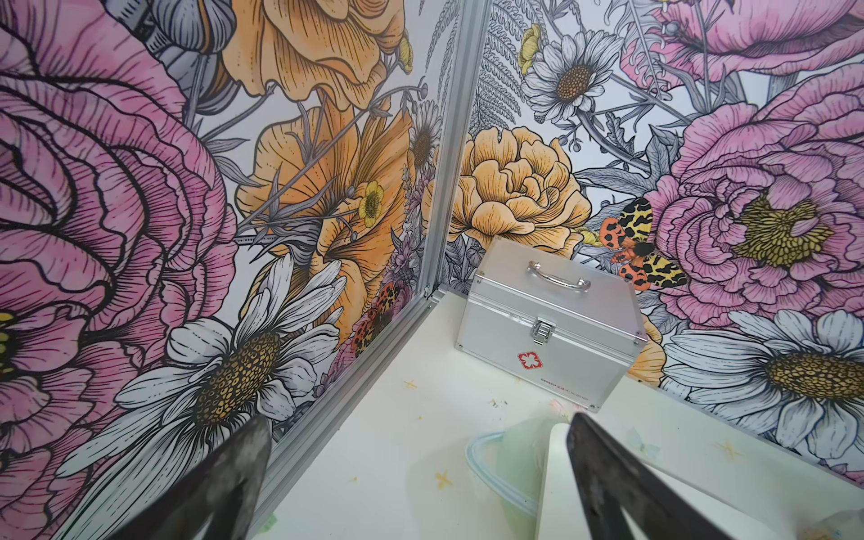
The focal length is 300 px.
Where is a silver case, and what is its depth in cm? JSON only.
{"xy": [598, 338], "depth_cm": 43.8}
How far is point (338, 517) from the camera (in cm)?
34.6
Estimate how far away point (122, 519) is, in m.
0.269
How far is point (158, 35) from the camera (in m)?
0.178
